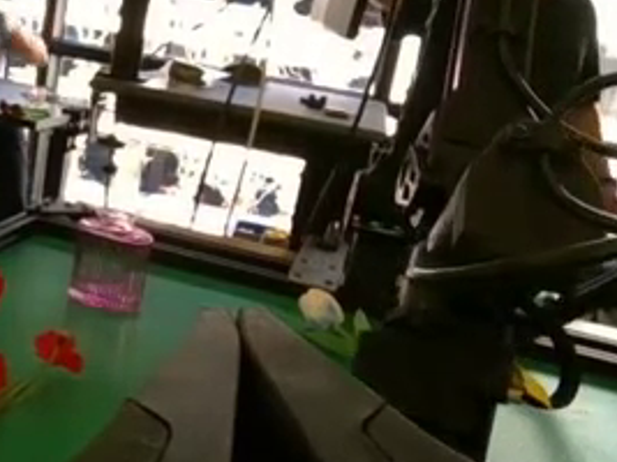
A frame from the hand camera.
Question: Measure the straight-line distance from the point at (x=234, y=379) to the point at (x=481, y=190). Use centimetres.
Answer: 29.5 cm

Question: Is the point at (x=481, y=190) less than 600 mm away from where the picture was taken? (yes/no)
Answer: yes

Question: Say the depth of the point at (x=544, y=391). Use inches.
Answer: 27.0 in

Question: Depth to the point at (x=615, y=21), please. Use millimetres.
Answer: 3349 mm

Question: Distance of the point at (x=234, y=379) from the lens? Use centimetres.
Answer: 8.1 cm

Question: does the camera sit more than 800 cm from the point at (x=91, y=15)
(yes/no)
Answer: no

